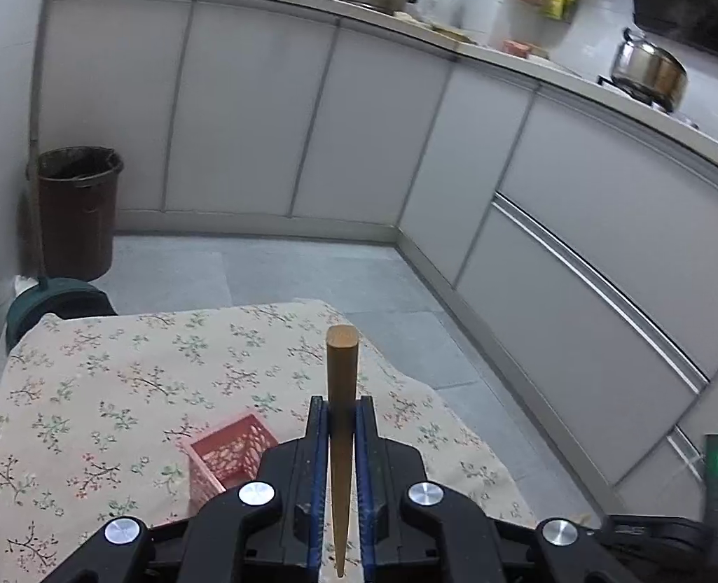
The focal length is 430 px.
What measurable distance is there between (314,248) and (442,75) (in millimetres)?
712

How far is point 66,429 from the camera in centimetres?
37.0

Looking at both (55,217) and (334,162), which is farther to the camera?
(334,162)

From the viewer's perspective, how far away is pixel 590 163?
82.7 cm

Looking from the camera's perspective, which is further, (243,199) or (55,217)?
(243,199)

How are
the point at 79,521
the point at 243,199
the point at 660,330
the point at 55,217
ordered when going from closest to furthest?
1. the point at 79,521
2. the point at 660,330
3. the point at 55,217
4. the point at 243,199

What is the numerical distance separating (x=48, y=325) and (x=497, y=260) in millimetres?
1018

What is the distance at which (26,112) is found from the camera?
0.776m

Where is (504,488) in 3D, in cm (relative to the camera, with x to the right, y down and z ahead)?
(18.4, 24.6, 48.0)

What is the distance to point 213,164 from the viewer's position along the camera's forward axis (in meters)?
1.159

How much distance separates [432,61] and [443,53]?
1.83 inches

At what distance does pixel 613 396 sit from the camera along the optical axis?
77.4 cm

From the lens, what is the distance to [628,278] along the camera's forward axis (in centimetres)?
75.4

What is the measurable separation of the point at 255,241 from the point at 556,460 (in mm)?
1084

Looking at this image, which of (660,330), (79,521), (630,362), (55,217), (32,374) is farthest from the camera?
(55,217)

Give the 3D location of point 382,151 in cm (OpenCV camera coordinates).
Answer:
(7.6, -45.1, 134.2)

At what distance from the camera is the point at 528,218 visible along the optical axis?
1.005m

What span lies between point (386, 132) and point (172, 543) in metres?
1.362

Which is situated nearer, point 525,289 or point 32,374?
point 32,374

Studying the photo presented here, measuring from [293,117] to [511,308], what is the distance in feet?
2.620

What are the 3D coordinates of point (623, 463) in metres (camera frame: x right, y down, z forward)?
(0.559, 0.354, 0.729)

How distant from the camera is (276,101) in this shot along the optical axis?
1.117 metres

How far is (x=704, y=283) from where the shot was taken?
59.7 cm
